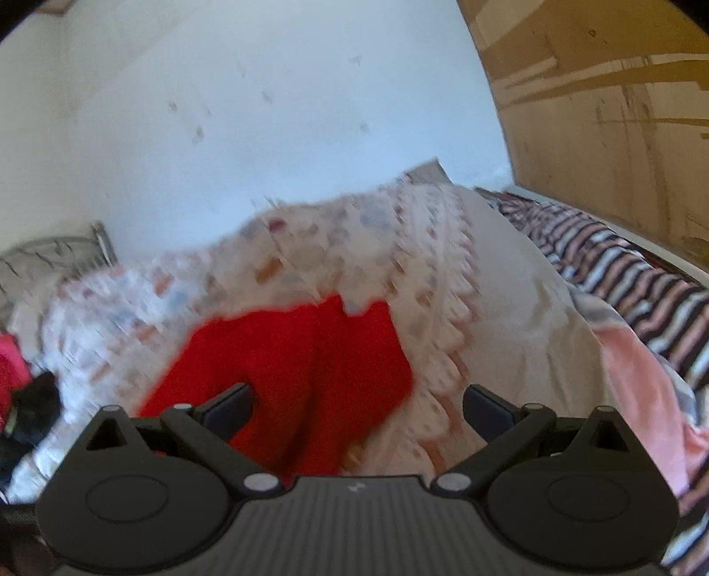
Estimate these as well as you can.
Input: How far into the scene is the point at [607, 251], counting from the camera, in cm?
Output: Its depth is about 36.4 cm.
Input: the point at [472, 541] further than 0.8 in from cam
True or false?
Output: True
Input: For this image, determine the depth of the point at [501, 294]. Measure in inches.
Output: It's roughly 13.4 in from the lens.
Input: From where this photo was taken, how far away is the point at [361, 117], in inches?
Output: About 49.2 in.
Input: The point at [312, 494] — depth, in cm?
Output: Around 5.4 cm.
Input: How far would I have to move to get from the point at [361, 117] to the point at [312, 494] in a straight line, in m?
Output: About 1.474 m, straight-line.
